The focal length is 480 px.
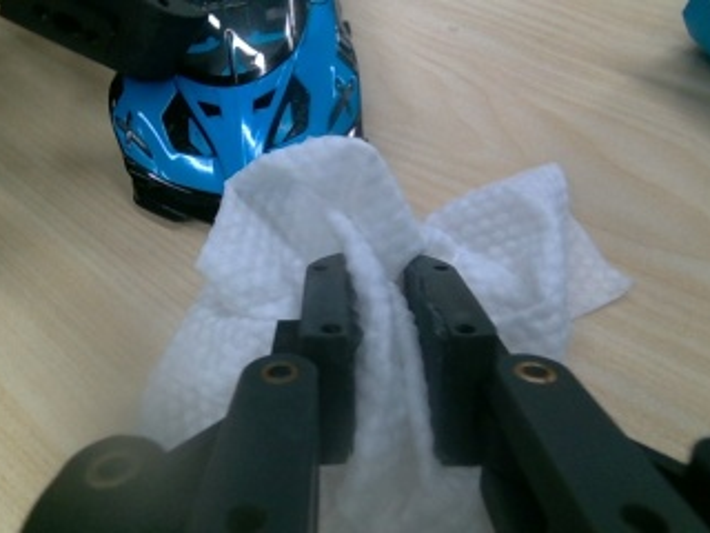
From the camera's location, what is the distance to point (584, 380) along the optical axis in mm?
107

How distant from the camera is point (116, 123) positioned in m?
0.119

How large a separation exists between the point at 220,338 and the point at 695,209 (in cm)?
12.5

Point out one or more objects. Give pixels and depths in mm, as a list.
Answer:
- car (236, 109): 120 mm
- white wipe (398, 234): 95 mm

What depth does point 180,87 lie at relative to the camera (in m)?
0.121

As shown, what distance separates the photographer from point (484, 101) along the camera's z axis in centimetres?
15.1

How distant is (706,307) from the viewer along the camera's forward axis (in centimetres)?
11.6

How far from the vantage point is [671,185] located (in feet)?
0.438

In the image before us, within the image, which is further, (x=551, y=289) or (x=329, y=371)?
(x=551, y=289)

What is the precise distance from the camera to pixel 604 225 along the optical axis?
0.128m

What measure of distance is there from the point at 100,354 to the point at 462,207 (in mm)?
91

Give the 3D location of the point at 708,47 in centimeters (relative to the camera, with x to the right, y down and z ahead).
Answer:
(10.6, -6.5, 14.8)

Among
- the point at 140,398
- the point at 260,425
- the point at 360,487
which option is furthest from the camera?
the point at 140,398

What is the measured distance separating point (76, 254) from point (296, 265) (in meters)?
0.070

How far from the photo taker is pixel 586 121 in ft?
0.480

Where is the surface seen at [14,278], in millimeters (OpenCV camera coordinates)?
(-90, 3, 123)
